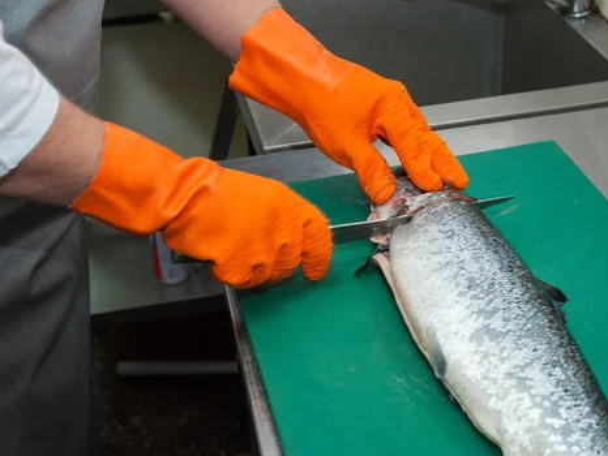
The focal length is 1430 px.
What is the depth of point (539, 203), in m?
1.48
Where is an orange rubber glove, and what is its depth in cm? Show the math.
Pixel: (208, 211)
Edge pixels: (98, 172), (330, 256)
Size in the image = √((330 - 98)² + (256 - 172)²) = 247 px
Physical size ≈ 22.8 cm
Depth = focal length · physical size / size in the image = 1430 · 22.8 / 247 = 132.0 cm
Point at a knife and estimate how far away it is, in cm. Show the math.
Pixel: (362, 229)
Edge pixels: (174, 261), (510, 198)
Size in the image = √((510 - 174)² + (261 - 198)²) = 342 px
Physical size ≈ 33.7 cm
Depth = focal length · physical size / size in the image = 1430 · 33.7 / 342 = 140.9 cm
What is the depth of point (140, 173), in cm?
128.3
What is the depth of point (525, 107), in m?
1.63
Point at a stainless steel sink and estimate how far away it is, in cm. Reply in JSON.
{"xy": [459, 44], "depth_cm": 198.1}
